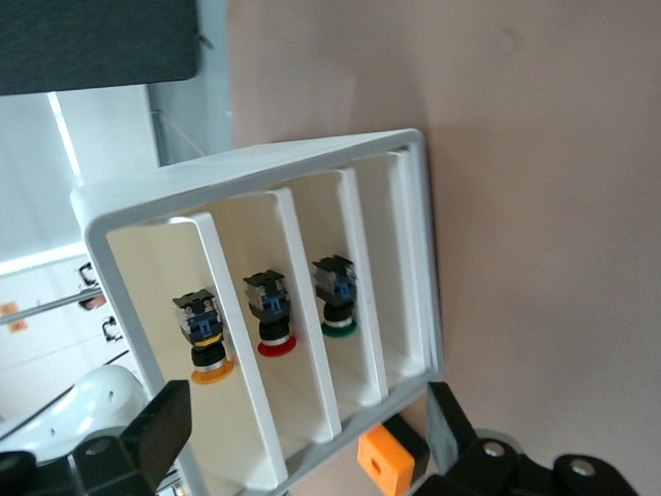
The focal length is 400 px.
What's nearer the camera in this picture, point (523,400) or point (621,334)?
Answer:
point (621,334)
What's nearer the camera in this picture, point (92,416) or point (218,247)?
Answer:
point (218,247)
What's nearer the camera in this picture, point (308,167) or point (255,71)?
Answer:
point (308,167)
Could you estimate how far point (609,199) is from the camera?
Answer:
26.9 centimeters
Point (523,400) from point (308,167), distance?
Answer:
30.0 centimeters
